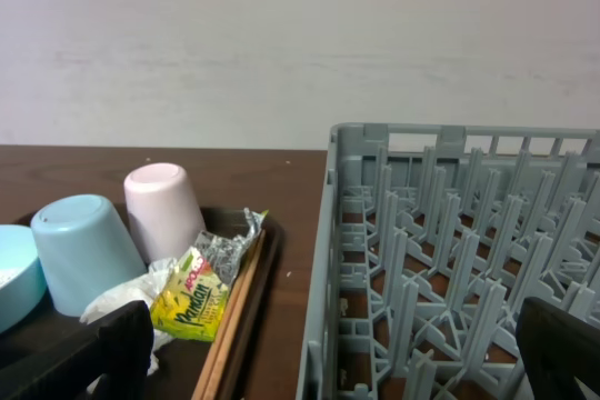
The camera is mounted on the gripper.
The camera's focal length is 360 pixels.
Q1. Between the white cup seen at [166, 221] and the image centre, which has the larger pixel x-coordinate, the centre or the object?
A) the centre
B) the object
A1. A

Q2. To tow the light-blue cup seen at [89, 257] toward the nearer side edge of the picture, do you pull it right?
A) yes
B) no
A2. B

